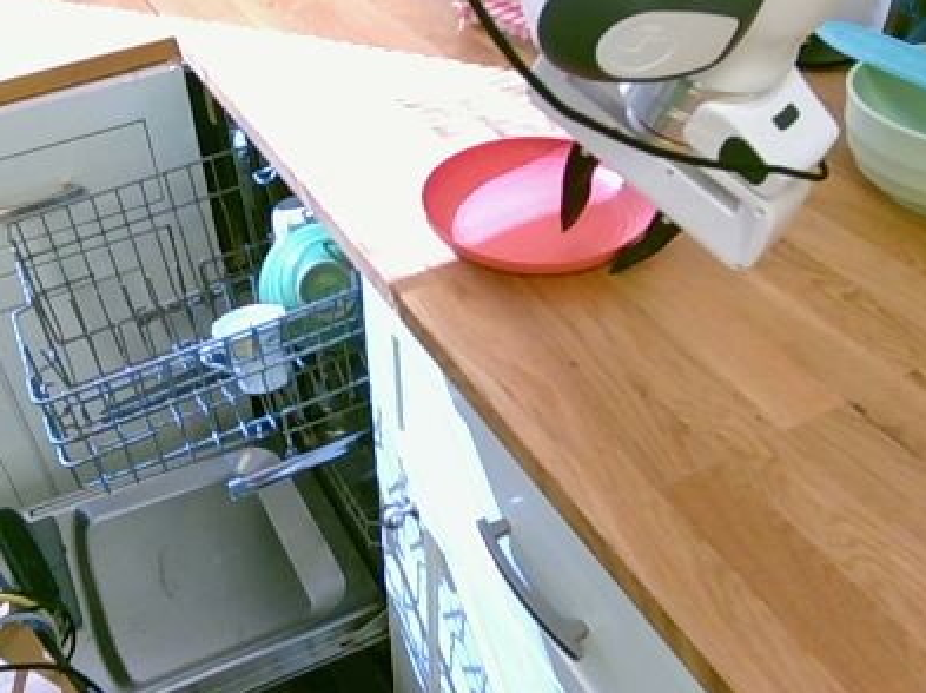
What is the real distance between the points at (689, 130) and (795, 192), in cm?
7.5
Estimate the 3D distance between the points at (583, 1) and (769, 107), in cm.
16.2
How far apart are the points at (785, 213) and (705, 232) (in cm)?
5.9
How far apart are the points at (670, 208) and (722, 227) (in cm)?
3.9
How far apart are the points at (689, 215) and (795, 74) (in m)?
0.107
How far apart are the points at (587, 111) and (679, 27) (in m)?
0.181
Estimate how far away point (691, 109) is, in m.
0.532
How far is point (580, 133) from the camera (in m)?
0.645
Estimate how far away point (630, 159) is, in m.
0.621
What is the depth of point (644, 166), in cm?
61.5
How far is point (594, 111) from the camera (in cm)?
62.3
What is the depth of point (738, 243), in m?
0.589
